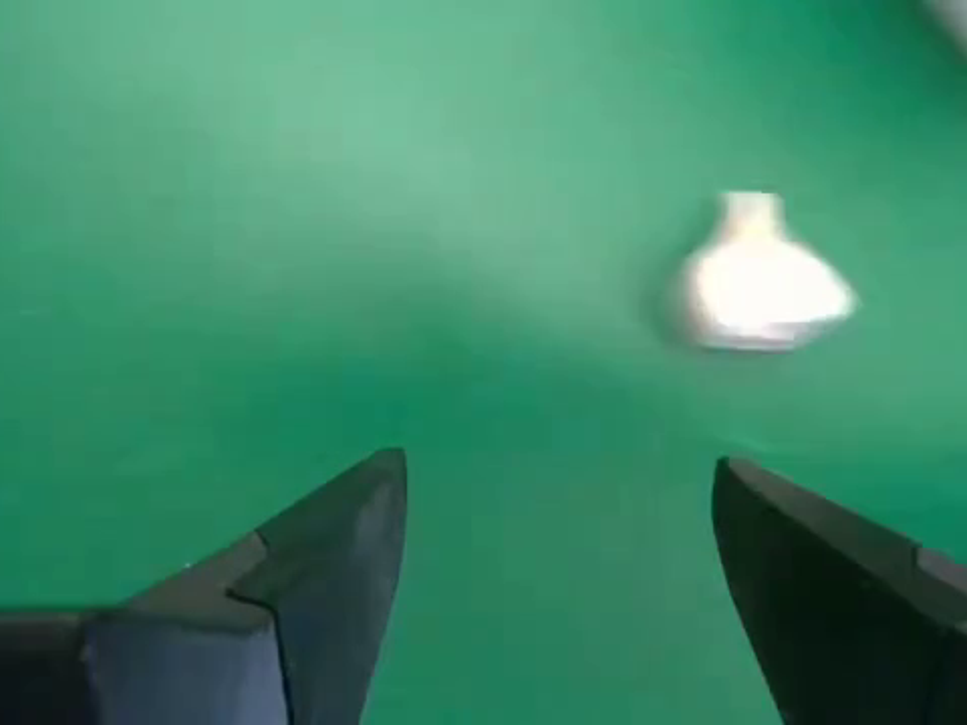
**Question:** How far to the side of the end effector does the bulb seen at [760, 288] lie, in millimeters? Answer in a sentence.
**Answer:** The side-to-side move that centers the gripper on the bulb seen at [760, 288] is 51 mm right.

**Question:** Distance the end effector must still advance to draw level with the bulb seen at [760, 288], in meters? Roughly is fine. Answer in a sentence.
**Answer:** The forward offset of the bulb seen at [760, 288] from the gripper's fingertips along the approach axis is 0.06 m.

